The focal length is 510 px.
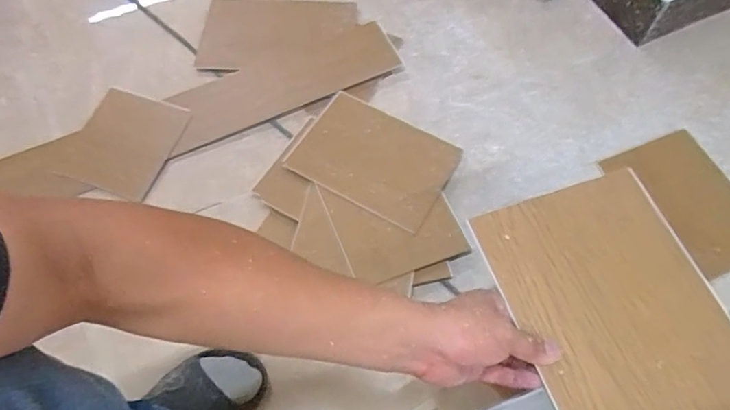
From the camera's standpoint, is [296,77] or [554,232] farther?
[296,77]

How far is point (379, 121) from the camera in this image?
0.903m

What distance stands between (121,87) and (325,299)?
2.542ft

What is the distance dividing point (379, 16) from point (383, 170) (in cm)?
38.2

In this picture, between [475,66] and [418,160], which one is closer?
[418,160]

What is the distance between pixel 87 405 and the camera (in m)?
0.372

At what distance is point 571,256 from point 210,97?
2.290 feet

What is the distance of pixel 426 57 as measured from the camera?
1000 millimetres

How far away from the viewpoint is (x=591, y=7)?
1029 mm

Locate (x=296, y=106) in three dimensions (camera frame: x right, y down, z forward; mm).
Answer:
(-124, -179, 934)

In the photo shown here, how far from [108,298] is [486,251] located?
12.80 inches

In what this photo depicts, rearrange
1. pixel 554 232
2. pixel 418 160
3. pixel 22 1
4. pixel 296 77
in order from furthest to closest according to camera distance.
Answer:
pixel 22 1 > pixel 296 77 > pixel 418 160 > pixel 554 232

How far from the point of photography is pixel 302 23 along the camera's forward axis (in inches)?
40.42

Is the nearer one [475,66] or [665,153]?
[665,153]

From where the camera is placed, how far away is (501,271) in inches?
19.03

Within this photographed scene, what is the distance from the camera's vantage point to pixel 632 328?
0.457 m

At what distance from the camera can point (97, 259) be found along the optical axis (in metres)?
0.326

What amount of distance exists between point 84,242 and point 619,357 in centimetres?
42.8

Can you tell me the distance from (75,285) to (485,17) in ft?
3.068

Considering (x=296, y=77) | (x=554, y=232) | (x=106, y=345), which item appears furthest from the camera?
(x=296, y=77)

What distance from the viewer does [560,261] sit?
1.584 ft

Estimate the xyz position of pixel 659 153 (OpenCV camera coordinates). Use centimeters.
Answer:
(49.9, -8.7, 87.0)

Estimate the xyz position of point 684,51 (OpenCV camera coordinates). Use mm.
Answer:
(614, -295, 987)
